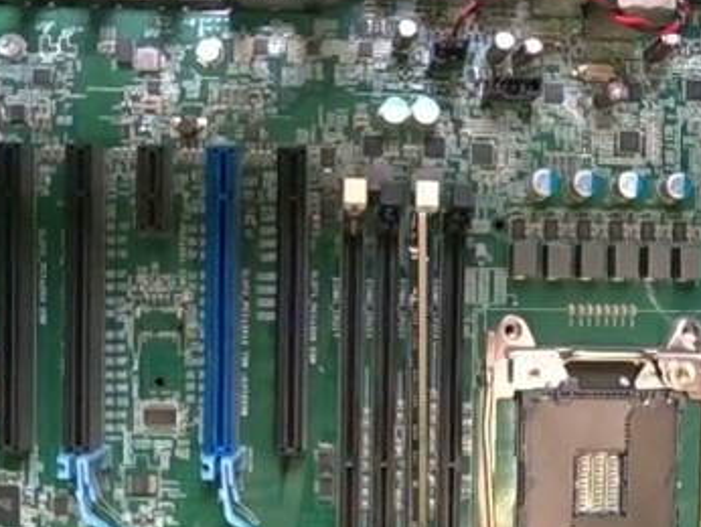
### the depth at the spot at pixel column 394, row 65?
249 mm.

### Work out how far the spot at pixel column 27, row 513 is from the camera's viewpoint.
240 mm.

### How far from the camera would you say the spot at pixel column 651, row 258 is?
243 mm.

### Is the spot at pixel column 225, row 266 less than 510 mm out from the lens? Write 1 for yes and 0 for no.
1

### what is distance of the spot at pixel column 78, row 335 to the camera
239 mm.

### Could you tell me how far apart the spot at pixel column 78, row 335 and the spot at pixel column 394, row 65 really are?
126 mm.

